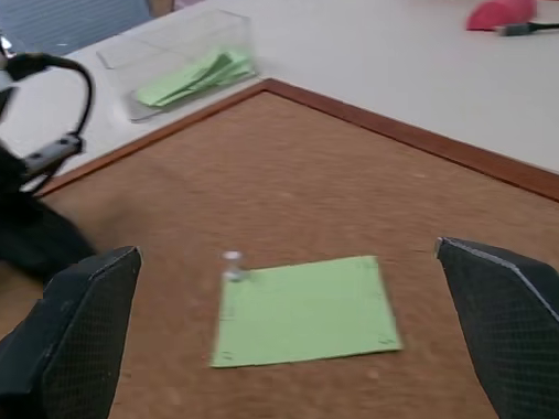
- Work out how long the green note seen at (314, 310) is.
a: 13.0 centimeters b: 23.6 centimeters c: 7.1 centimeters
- c: 7.1 centimeters
